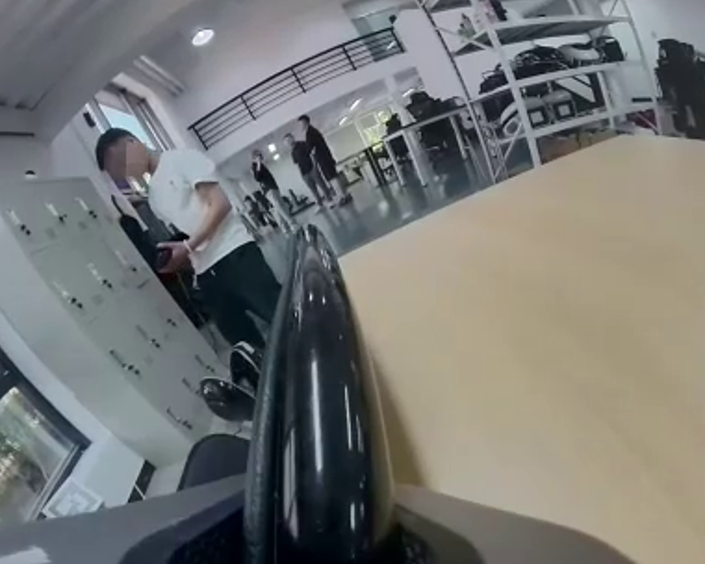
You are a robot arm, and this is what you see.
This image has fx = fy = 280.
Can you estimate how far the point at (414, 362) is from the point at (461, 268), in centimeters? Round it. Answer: 18
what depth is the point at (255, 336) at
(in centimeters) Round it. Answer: 146
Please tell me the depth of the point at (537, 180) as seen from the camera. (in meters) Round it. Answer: 0.59
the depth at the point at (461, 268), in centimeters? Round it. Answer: 39
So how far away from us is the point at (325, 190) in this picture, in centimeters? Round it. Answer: 521
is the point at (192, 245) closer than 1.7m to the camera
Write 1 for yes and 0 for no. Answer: 1
